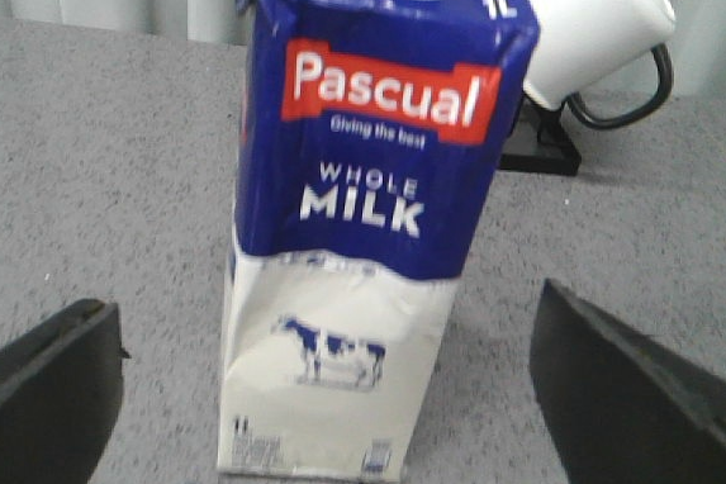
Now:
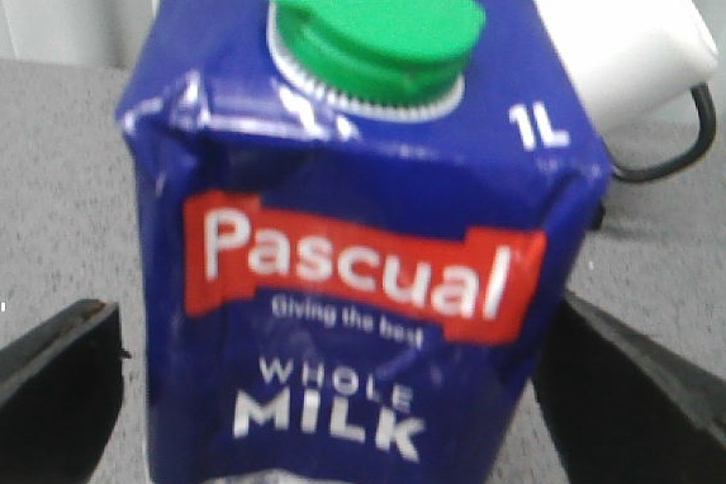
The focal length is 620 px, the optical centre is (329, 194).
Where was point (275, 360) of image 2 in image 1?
[330, 164]
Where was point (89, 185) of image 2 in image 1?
[137, 127]
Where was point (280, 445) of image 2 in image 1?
[329, 230]
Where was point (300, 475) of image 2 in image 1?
[340, 254]
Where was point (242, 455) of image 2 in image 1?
[304, 235]
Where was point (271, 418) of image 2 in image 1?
[324, 208]
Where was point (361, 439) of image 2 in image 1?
[382, 223]
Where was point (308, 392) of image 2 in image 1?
[350, 188]
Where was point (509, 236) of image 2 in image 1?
[479, 69]
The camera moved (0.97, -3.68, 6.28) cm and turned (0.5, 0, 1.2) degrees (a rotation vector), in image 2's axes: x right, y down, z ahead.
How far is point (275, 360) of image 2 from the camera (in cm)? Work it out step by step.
Match in image 1: (330, 164)
Lens distortion: small
Without the rotation = (330, 164) rotated by (-0.5, 0, -1.2) degrees = (329, 169)
Shift in y = 169 - 360 = -191 px
Pixels from centre = 169 - 194 = -25 px
Depth = (focal length * move down - pixels from centre * move ahead) / shift = (620 * (-3.68) - (-25) * 6.28) / (-191) = (-2281.6 - (-157)) / (-191) = -2124.6 / (-191) = 11.1 cm
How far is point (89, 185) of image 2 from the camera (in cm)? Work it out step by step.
Match in image 1: (137, 127)
Lens distortion: small
Without the rotation = (137, 127) rotated by (-0.5, 0, -1.2) degrees = (136, 136)
Shift in y = 136 - 185 = -49 px
Pixels from centre = 136 - 194 = -58 px
Depth = (focal length * move down - pixels from centre * move ahead) / shift = (620 * (-3.68) - (-58) * 6.28) / (-49) = (-2281.6 - (-364.24)) / (-49) = -1917.36 / (-49) = 39.1 cm
